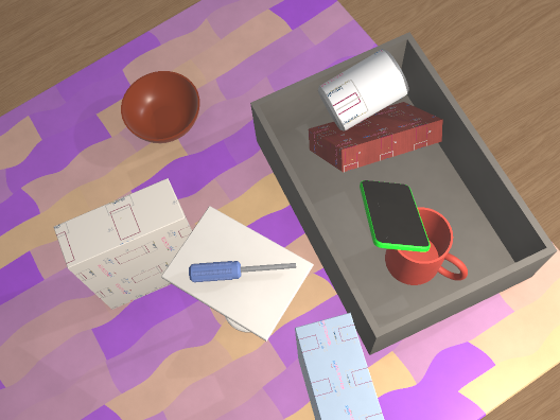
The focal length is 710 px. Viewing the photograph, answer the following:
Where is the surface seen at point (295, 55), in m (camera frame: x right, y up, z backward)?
(0.026, 0.259, -1.201)

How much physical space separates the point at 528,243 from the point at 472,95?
43.26 inches

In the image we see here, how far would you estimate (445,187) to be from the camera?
109.7cm

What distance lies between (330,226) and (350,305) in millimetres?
149

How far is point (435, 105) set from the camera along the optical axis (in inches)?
42.17

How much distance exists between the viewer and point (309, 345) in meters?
0.809

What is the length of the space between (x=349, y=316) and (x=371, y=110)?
1.072 ft

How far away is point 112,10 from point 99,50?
0.485 ft

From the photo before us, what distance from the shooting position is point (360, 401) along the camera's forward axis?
0.784m

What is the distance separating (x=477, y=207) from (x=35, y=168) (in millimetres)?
699

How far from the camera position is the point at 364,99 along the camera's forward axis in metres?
0.994

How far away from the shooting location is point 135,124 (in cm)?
114.4

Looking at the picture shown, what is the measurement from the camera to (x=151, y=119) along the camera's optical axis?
1.164 m

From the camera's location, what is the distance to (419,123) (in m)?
1.045

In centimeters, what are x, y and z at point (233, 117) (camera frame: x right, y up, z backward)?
(-7.5, 15.1, -116.3)

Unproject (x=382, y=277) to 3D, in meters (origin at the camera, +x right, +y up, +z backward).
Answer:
(0.149, -0.098, -1.049)

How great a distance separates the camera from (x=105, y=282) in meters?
0.948
